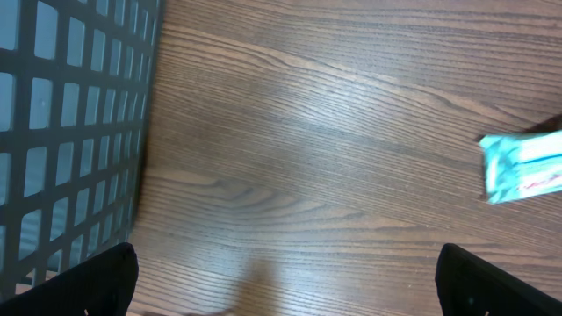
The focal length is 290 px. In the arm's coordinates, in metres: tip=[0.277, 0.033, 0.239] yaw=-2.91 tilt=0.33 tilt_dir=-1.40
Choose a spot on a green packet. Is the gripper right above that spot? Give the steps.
Green packet: at (522, 156)
Spot straight below the gripper: (277, 160)
Gap right in the picture: about 0.297 m
Gap up in the picture: about 0.009 m
Picture right, in the arm's axes = (cos(yaw), sin(yaw)) = (cos(-2.91), sin(-2.91)) = (-0.973, -0.230)
Picture up, in the arm's axes = (-sin(yaw), cos(yaw)) = (0.230, -0.973)
Move = gap right * picture right + gap up * picture up = 0.297 * (-0.973, -0.230) + 0.009 * (0.230, -0.973) = (-0.287, -0.077) m
Goal = tip + move = (0.277, 0.033) + (-0.287, -0.077) = (-0.010, -0.044) m
Distance to move = sqrt((-0.287)^2 + (-0.077)^2) = 0.297 m
Lined up (within 0.02 m)? 0.297 >= 0.02, so no
